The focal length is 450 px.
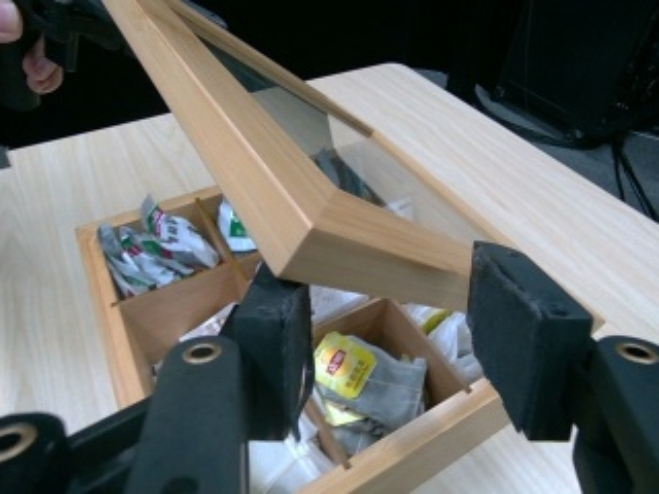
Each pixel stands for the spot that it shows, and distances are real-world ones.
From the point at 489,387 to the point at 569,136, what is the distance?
69.05 inches

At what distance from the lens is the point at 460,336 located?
243 millimetres

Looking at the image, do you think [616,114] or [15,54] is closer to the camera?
[15,54]

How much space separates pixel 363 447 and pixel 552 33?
1700 mm

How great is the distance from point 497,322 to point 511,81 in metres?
1.878

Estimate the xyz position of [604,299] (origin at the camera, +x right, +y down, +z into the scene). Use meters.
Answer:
(0.224, 0.043, 0.352)

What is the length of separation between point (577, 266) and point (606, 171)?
1.444m

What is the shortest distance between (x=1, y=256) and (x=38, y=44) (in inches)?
8.05

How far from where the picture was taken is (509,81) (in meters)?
1.712

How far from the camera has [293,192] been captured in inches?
3.51

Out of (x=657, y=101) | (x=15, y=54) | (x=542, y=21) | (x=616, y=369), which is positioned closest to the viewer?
(x=616, y=369)

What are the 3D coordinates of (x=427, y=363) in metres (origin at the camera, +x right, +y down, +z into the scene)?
(0.054, 0.064, 0.243)

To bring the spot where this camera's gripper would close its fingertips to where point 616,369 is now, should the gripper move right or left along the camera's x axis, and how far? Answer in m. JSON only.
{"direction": "right", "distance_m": 0.026}

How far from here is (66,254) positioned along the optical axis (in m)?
0.388

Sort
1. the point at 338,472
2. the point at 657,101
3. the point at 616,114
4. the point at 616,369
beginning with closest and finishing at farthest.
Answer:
the point at 616,369
the point at 338,472
the point at 616,114
the point at 657,101

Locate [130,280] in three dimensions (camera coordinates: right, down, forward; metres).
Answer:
(-0.120, 0.021, 0.275)

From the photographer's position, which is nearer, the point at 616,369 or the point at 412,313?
the point at 616,369

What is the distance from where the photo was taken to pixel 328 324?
0.811 ft

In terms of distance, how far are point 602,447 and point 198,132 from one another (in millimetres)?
110

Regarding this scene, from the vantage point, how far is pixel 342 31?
143.9 cm

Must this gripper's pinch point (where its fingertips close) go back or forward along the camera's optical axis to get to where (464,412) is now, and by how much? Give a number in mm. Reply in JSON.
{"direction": "forward", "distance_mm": 97}

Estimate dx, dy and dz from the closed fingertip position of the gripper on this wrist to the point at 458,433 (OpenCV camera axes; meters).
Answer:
(0.050, 0.085, 0.107)

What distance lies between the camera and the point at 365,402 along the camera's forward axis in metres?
0.233

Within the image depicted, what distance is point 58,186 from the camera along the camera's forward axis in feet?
1.494

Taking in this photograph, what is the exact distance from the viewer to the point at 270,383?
0.241 feet

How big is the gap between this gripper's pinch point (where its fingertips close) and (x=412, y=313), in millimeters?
163

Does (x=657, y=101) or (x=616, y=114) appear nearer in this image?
(x=616, y=114)
